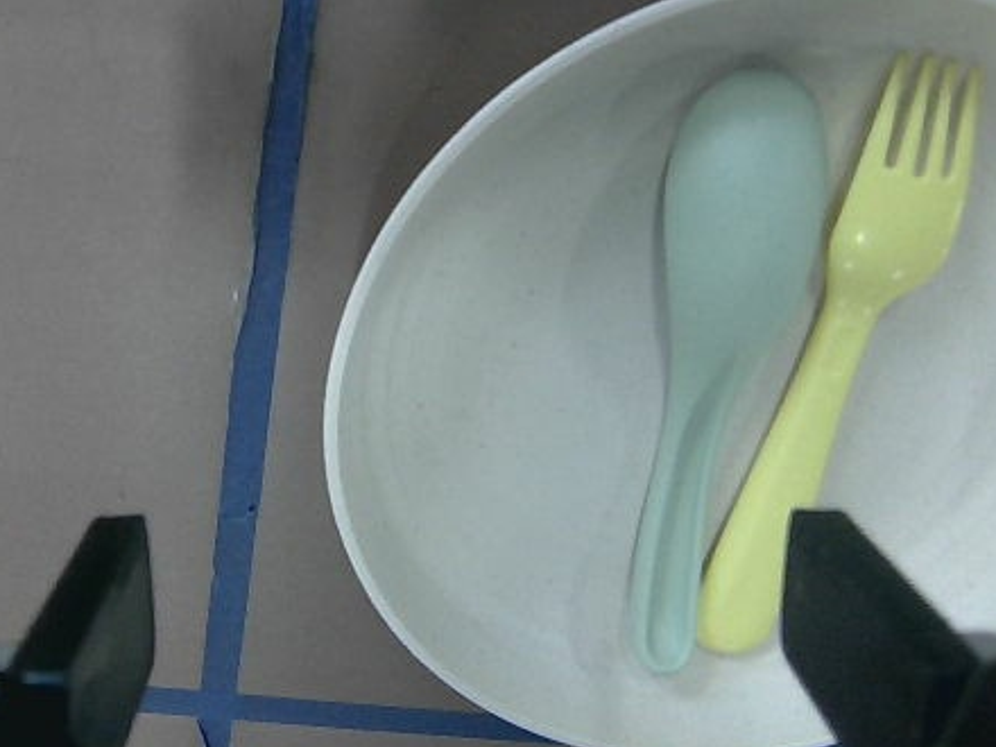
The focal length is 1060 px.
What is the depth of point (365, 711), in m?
0.30
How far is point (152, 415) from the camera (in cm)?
25.6
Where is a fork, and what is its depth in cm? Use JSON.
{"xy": [897, 227], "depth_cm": 22.8}
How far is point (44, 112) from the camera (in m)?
0.23
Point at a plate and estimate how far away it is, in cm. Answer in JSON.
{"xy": [494, 388], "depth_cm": 25.9}
